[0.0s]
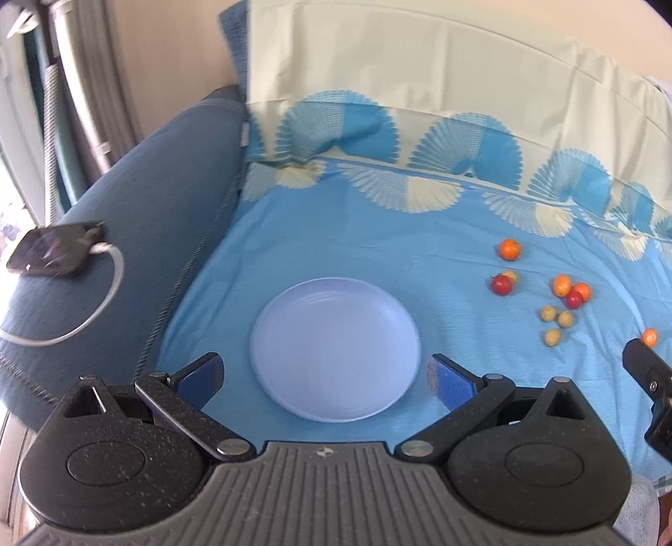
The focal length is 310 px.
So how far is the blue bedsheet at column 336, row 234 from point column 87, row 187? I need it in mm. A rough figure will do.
My estimate is 699 mm.
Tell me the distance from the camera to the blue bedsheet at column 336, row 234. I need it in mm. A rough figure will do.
I'd say 505 mm.
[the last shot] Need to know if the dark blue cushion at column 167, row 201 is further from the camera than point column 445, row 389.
yes
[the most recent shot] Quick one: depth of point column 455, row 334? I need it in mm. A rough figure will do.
389 mm, roughly.
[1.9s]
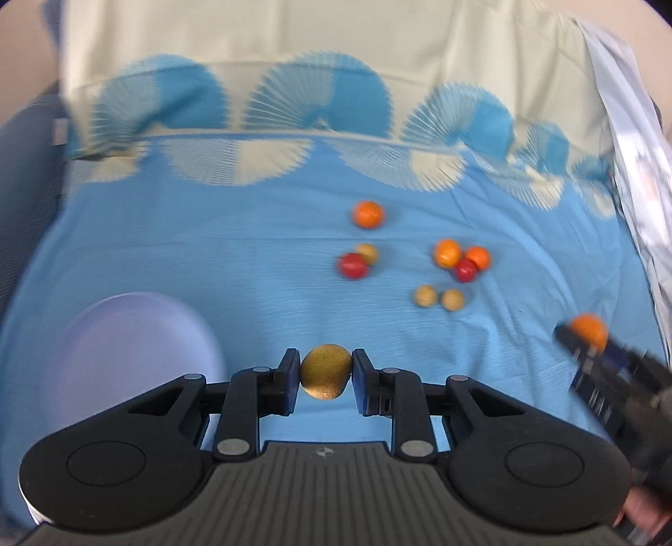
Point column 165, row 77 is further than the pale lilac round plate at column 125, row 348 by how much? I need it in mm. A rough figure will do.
The gap is 108 mm.
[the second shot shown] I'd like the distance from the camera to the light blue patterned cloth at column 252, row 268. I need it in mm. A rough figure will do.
351 mm.
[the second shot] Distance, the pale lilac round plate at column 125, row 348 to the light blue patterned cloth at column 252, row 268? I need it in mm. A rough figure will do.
About 168 mm, straight-line.
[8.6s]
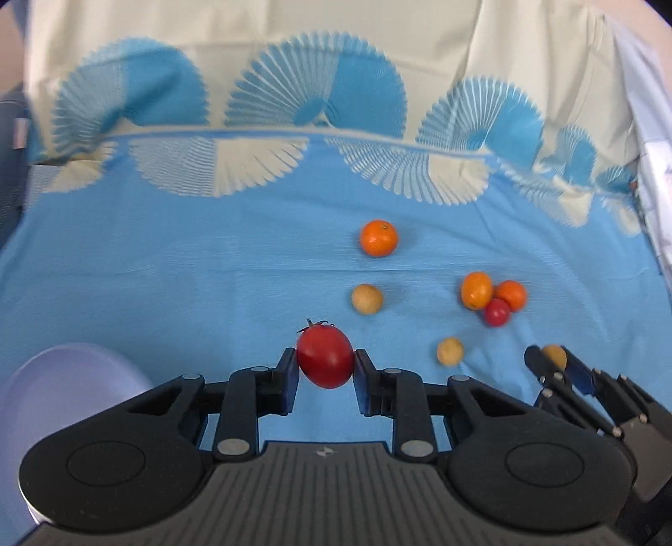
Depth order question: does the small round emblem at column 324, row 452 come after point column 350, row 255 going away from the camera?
no
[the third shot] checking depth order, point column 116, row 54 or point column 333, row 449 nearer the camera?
Looks like point column 333, row 449.
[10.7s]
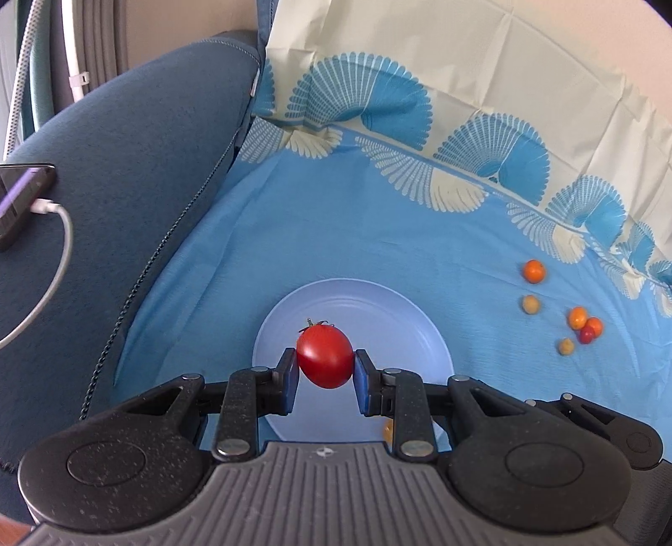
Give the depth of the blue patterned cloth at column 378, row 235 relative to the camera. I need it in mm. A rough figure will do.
I'd estimate 407 mm.
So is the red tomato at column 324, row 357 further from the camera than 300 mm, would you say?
no
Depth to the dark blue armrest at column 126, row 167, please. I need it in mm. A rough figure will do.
It's about 214 mm away.
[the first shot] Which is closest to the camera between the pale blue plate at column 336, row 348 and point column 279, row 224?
It's the pale blue plate at column 336, row 348.
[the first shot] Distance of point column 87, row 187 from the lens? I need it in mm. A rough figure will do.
I'd say 633 mm.
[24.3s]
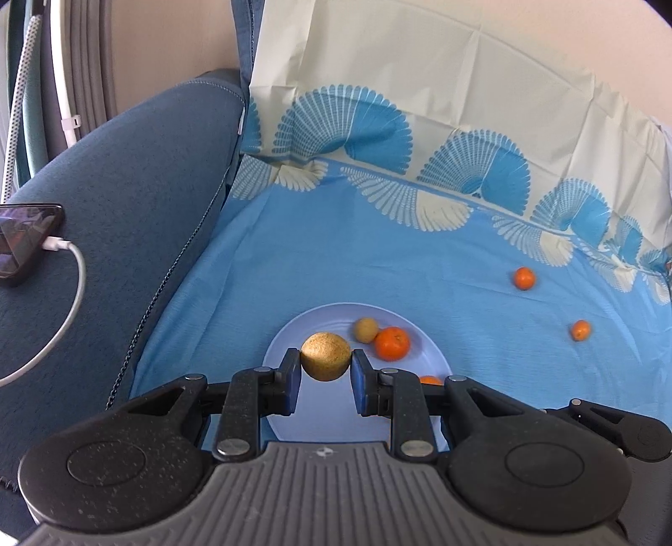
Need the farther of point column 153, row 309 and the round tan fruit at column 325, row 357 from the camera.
Probably point column 153, row 309.
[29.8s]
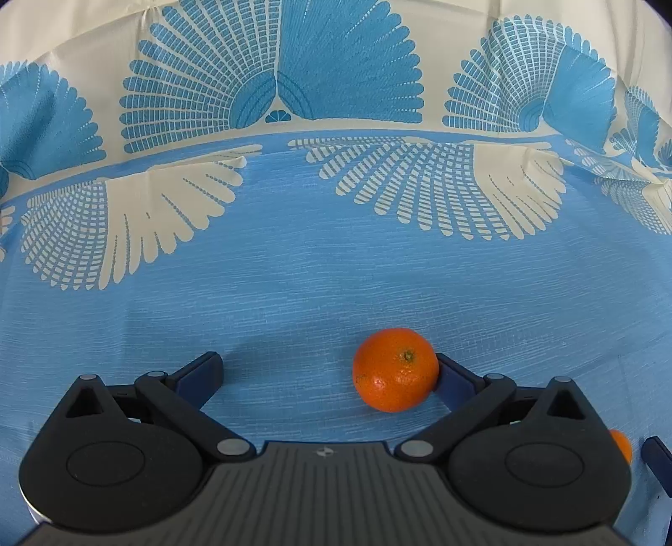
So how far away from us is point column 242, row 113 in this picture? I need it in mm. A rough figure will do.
Looks like 228 mm.
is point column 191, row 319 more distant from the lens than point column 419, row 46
no
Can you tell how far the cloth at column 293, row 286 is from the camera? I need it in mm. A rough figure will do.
I'd estimate 170 mm.
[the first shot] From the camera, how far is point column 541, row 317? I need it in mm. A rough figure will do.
The camera is 399 mm from point column 541, row 317.
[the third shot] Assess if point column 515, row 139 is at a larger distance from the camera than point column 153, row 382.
yes
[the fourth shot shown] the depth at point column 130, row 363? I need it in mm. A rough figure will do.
240 mm from the camera.
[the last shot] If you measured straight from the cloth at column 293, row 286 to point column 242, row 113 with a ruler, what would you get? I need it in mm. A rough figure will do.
Straight line: 163 mm.
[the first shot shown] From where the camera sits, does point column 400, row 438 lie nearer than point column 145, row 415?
no
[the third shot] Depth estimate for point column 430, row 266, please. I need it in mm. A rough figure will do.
Estimated at 321 mm.
